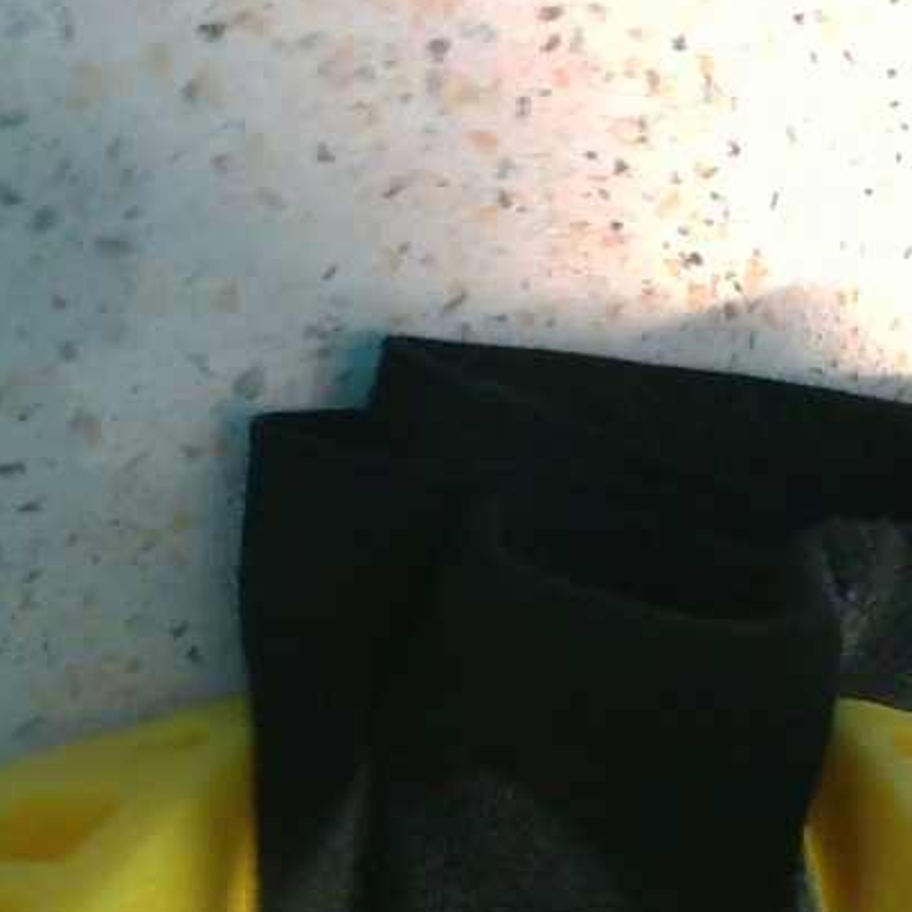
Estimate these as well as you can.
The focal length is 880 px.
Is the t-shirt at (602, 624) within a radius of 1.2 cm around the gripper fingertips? no
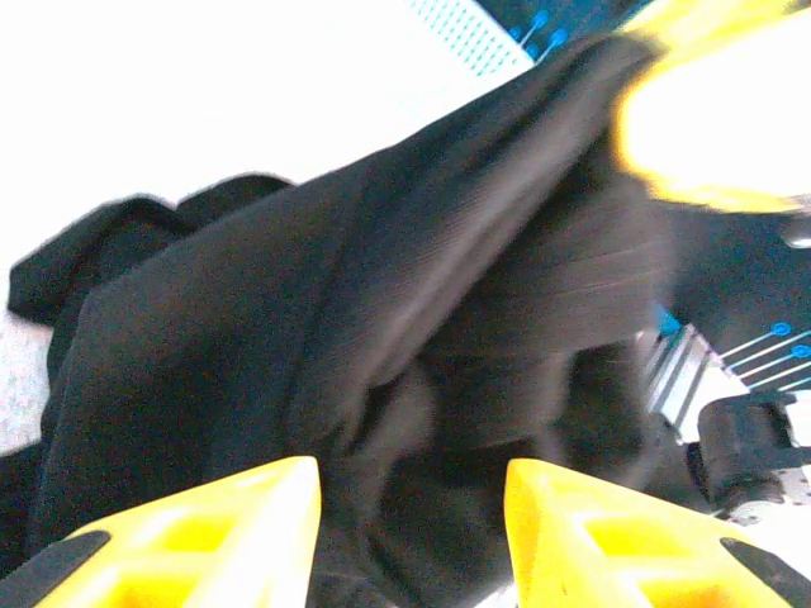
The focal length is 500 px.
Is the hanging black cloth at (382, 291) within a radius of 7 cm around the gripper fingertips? yes
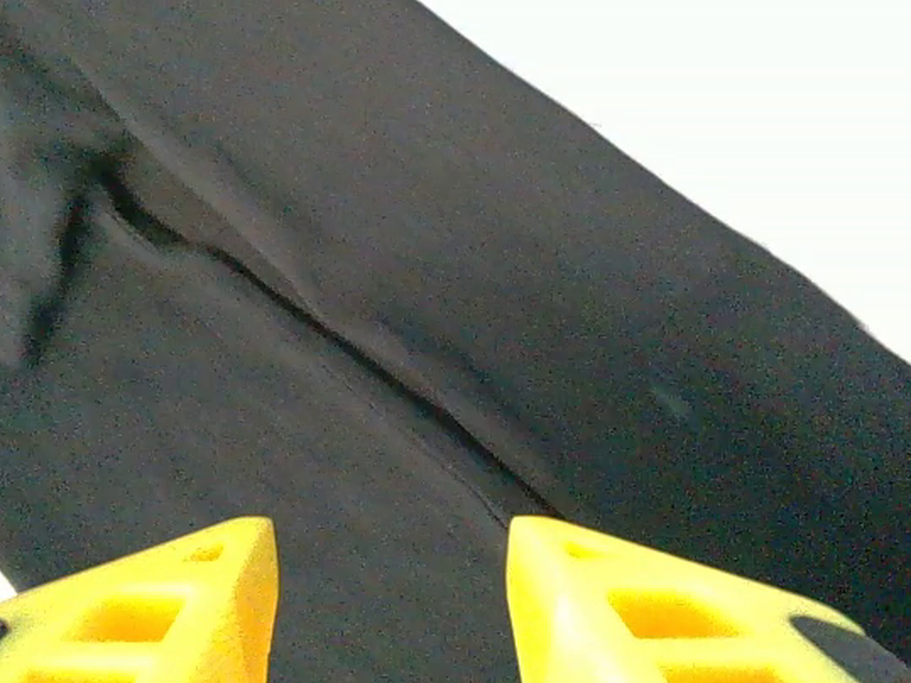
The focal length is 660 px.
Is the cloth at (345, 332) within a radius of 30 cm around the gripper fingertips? yes
